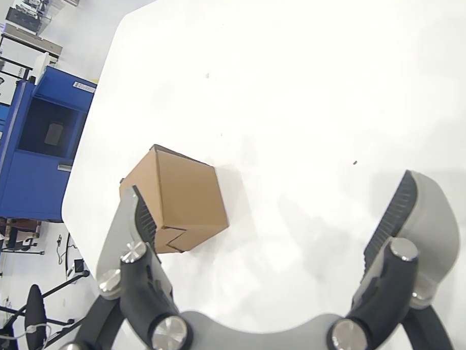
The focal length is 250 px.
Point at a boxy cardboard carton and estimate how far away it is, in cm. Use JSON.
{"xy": [184, 200], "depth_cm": 24.3}
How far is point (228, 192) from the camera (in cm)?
28.1
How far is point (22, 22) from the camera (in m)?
4.223
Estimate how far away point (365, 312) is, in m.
0.062
